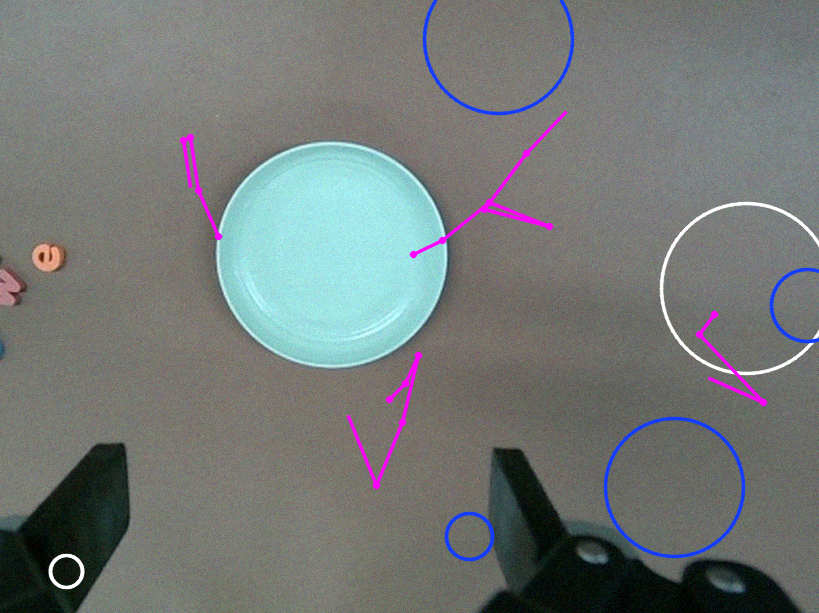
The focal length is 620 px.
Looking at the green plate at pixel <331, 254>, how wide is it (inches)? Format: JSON {"value_in": 7.9}
